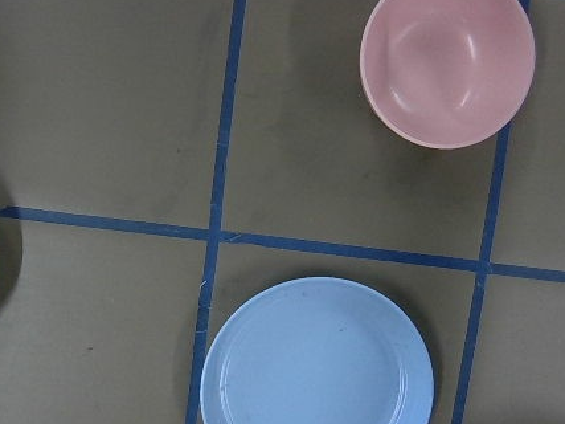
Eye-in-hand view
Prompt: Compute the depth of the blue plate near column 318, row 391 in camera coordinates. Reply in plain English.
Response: Along the camera's viewing axis, the blue plate near column 318, row 391 is 53.4 centimeters out.

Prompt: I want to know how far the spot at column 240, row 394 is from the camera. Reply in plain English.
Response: The picture puts the spot at column 240, row 394 at a depth of 52.4 centimeters.

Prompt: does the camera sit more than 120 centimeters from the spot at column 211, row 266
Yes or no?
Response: No

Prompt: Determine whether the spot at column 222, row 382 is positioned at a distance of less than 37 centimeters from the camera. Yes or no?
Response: No

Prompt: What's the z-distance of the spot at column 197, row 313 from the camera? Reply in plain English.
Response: Relative to the camera, the spot at column 197, row 313 sits at a depth of 52.3 centimeters.

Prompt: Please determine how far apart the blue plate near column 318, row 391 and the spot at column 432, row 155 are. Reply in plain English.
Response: The straight-line distance between the blue plate near column 318, row 391 and the spot at column 432, row 155 is 22.6 centimeters.

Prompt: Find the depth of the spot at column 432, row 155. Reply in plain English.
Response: Measured from the camera, the spot at column 432, row 155 is 53.7 centimeters away.

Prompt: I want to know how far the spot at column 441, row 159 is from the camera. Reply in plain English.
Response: From where the picture was taken, the spot at column 441, row 159 is about 53.8 centimeters away.

